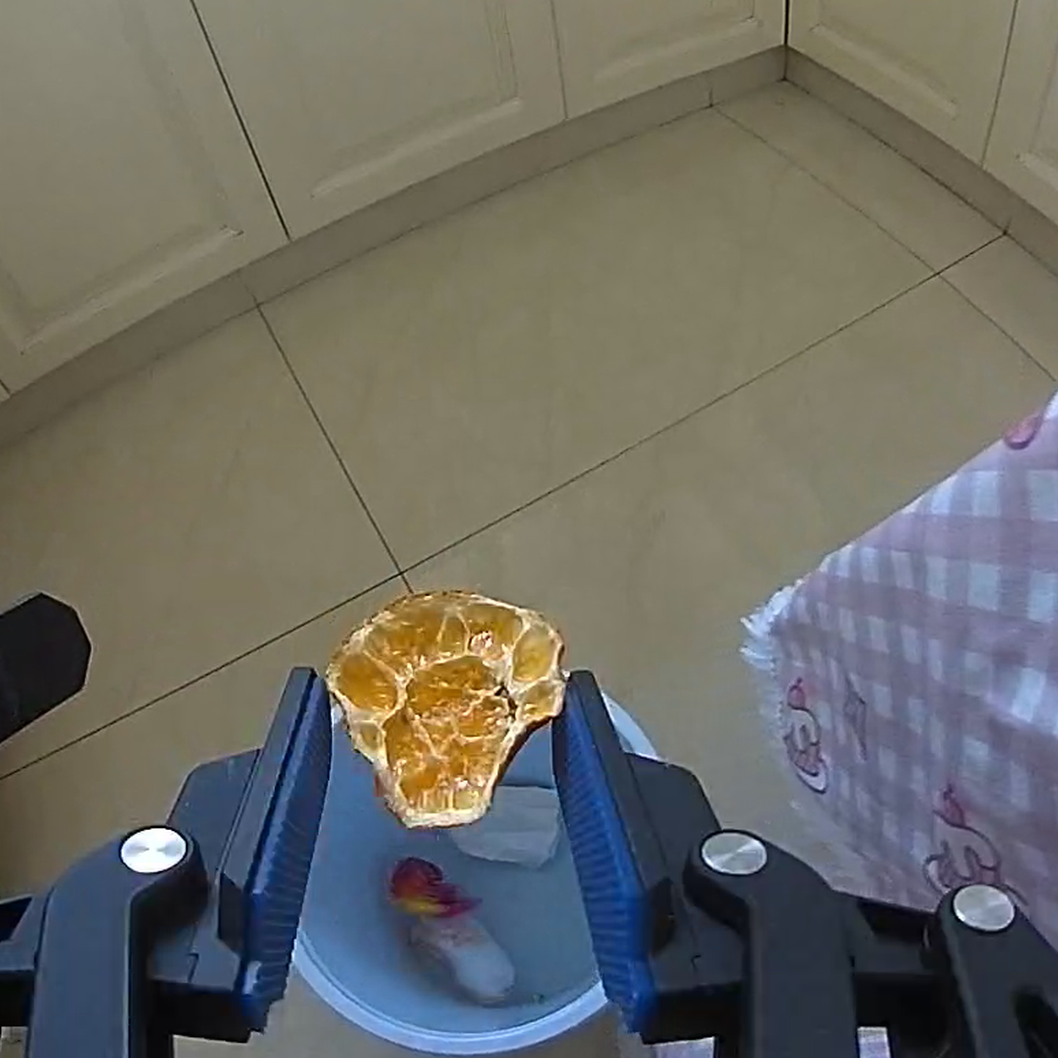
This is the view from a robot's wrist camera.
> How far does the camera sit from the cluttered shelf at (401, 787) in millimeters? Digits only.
Not in view
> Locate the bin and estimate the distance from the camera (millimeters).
(439, 1017), 449 millimetres
